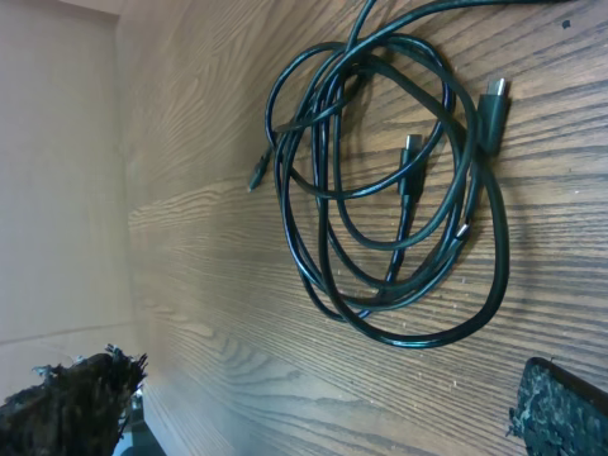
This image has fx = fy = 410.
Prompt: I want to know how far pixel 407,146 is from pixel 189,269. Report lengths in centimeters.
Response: 40.6

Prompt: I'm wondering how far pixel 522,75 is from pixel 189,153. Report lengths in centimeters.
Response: 41.7

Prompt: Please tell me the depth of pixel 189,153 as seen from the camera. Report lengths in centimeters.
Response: 50.7

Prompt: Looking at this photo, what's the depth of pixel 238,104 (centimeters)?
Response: 37.8

